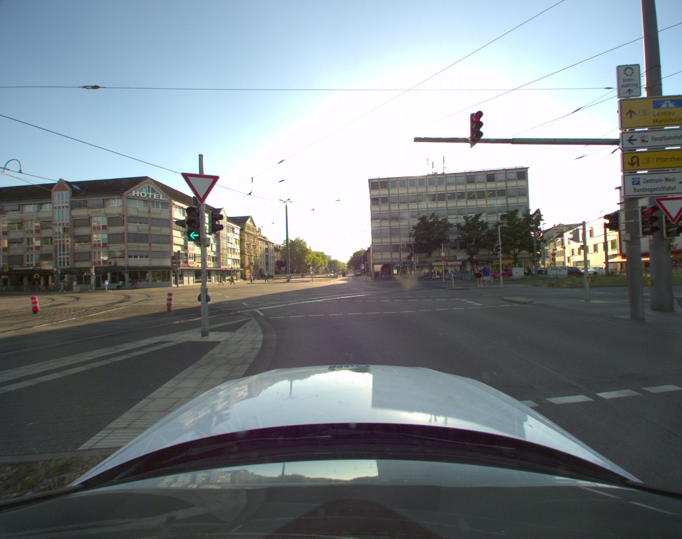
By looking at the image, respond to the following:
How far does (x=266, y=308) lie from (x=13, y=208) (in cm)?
6778

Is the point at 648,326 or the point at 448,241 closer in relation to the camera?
the point at 648,326

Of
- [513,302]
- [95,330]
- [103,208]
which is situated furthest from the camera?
[103,208]

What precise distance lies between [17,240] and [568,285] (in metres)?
81.0

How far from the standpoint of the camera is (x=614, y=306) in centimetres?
959

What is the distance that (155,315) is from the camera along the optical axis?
10.3m

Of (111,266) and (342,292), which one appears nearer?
(342,292)

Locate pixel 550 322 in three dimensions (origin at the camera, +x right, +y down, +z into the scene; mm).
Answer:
(5738, 1502, 7165)

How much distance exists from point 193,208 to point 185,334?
3.14 metres

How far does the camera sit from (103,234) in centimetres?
4462

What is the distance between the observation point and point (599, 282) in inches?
717

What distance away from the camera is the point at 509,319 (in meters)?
7.70

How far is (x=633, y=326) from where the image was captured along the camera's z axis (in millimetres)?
6438

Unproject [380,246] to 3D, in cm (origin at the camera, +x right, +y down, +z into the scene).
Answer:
(683, -409, 4962)

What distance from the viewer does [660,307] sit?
8602 mm

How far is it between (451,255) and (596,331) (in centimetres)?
4429

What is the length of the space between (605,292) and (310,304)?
54.5ft

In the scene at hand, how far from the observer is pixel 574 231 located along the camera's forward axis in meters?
11.6

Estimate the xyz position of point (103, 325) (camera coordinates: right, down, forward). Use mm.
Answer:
(-8009, 1870, 8424)

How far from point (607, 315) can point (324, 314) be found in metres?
8.97

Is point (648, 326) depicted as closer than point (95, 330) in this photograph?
Yes

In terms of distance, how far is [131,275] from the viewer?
44887mm

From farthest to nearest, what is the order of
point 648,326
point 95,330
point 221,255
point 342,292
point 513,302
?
point 221,255
point 342,292
point 513,302
point 95,330
point 648,326
